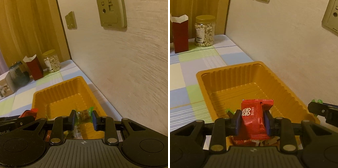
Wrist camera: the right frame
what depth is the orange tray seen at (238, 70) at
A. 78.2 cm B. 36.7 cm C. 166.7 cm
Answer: B
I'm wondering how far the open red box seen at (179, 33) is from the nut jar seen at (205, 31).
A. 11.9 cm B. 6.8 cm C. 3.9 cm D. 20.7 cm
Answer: A
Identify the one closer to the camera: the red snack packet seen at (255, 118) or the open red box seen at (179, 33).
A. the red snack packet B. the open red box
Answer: A
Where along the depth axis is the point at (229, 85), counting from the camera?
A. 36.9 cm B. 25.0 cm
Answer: A
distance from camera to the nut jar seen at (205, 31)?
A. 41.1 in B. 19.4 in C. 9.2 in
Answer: B
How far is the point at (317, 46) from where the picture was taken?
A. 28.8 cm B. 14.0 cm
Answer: A
